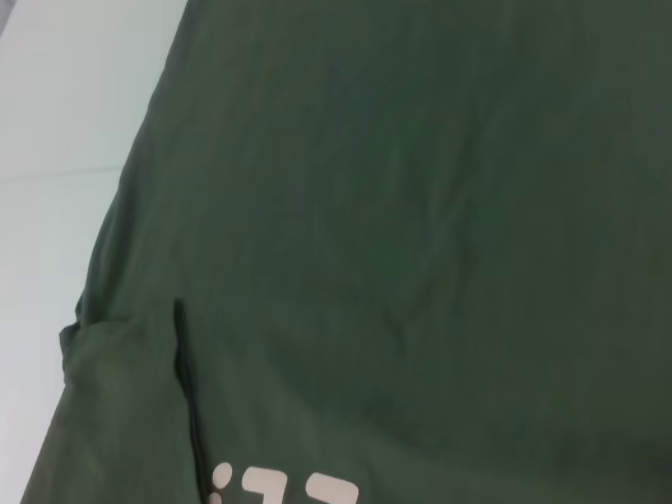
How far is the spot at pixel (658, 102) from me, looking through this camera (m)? 0.354 m
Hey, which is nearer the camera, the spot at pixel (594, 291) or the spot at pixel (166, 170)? The spot at pixel (594, 291)
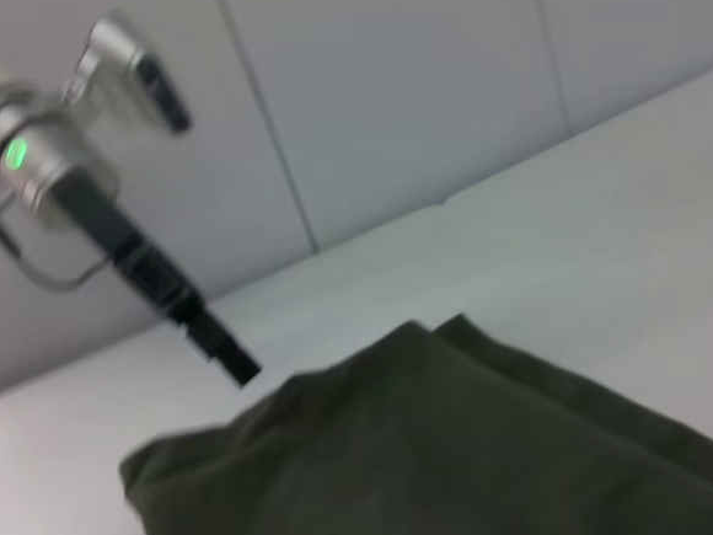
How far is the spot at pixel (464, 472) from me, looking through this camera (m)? 0.396 m
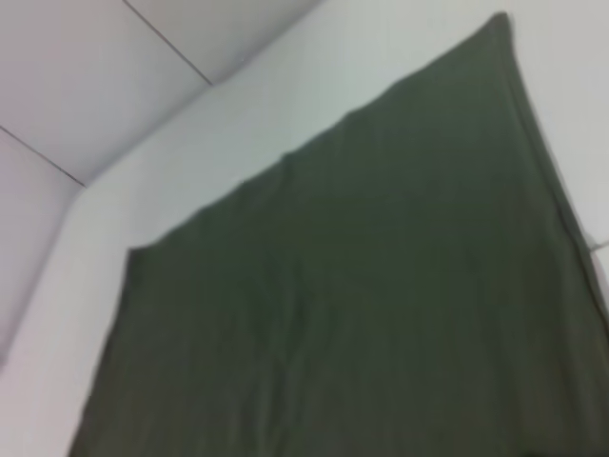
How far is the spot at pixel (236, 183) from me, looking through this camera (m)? 0.671 m
